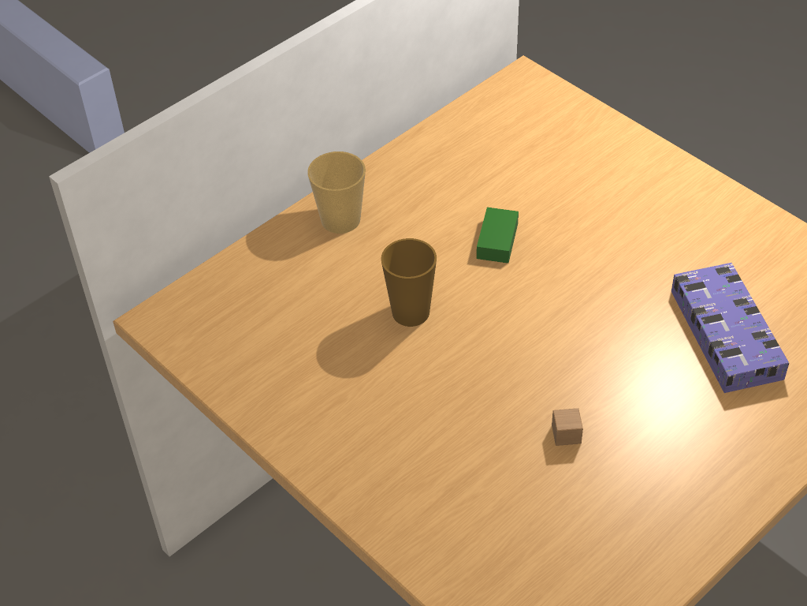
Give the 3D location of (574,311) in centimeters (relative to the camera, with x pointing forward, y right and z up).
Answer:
(188.8, 24.0, -1.2)

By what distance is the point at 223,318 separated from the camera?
1898 millimetres

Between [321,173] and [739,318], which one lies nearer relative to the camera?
[739,318]

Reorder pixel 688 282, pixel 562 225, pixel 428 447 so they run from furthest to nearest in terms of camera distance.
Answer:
pixel 562 225 > pixel 688 282 > pixel 428 447

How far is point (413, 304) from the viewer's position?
72.32 inches

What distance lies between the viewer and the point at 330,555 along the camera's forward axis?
2.38 m

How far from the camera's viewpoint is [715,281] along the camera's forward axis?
1.87m

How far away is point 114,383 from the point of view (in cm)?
203.8

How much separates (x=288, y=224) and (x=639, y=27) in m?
1.67

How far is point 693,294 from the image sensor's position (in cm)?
185.3

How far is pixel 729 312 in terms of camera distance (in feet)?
6.00

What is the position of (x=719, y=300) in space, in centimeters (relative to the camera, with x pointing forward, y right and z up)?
(184.5, 43.5, 0.4)

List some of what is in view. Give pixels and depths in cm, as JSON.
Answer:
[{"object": "cube", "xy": [567, 427], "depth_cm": 171.2}]

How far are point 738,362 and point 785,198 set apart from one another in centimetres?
129.1

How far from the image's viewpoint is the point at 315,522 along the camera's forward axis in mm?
2431

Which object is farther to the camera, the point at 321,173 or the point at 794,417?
the point at 321,173

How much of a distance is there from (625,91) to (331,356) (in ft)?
5.31

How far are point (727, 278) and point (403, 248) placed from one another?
0.45m
